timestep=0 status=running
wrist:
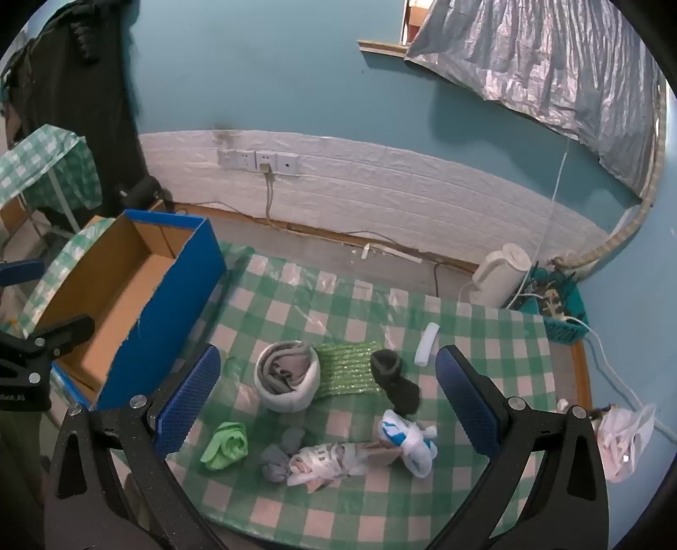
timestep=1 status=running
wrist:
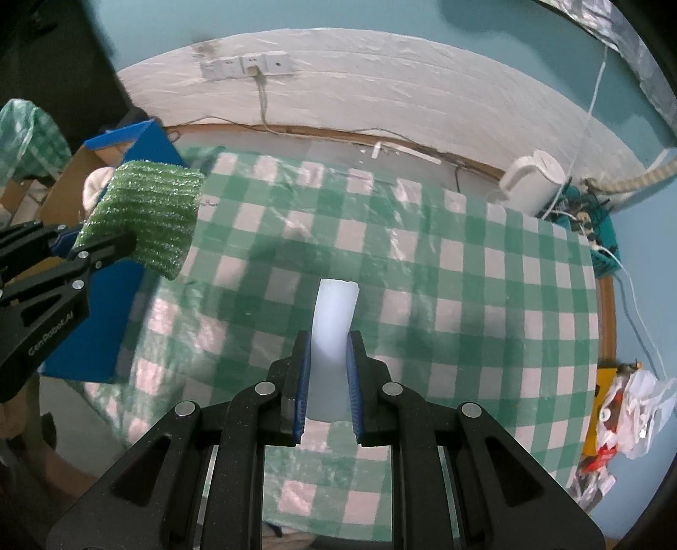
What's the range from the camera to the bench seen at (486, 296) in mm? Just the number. 254
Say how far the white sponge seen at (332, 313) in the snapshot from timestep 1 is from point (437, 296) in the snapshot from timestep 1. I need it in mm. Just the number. 186
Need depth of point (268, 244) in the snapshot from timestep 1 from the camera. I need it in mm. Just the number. 279
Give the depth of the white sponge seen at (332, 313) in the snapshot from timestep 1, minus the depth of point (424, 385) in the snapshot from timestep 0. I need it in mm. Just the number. -218
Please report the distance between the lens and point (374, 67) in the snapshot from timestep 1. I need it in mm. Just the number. 543
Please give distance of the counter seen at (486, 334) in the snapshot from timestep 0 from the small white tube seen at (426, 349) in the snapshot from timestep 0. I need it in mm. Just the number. 124
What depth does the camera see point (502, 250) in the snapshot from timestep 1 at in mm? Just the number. 265
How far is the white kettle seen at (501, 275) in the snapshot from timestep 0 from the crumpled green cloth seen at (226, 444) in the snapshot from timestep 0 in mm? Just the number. 833
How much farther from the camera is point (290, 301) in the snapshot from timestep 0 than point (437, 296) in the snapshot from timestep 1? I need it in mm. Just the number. 137
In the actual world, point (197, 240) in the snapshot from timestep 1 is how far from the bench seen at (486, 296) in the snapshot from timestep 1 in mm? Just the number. 332
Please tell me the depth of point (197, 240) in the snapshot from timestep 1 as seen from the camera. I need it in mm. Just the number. 270
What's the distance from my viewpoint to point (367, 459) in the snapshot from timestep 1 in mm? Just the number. 197
